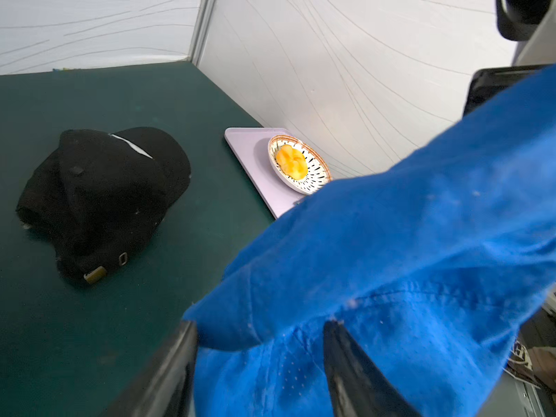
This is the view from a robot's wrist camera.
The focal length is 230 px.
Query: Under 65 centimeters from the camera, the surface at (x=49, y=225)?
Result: yes
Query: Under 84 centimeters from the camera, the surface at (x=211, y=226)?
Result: yes
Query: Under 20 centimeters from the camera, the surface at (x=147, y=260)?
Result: no
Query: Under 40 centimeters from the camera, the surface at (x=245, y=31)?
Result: no
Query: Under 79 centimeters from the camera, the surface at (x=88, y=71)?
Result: yes
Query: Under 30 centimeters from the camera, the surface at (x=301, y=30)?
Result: no
